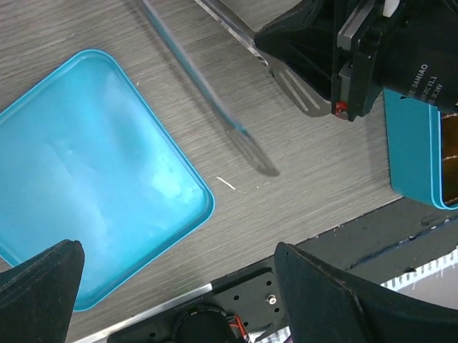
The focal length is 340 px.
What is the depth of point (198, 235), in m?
0.35
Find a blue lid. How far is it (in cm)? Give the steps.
Location: (77, 162)
Opposite edges: (9, 107), (135, 272)
Size in pixels = √((135 − 9)² + (272 − 107)²) = 208 px
True size ≈ 18.6 cm
Distance from the camera = focal length × true size ÷ size in pixels = 340 × 18.6 ÷ 208 = 30.4 cm
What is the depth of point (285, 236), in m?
0.37
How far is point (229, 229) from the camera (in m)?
0.35
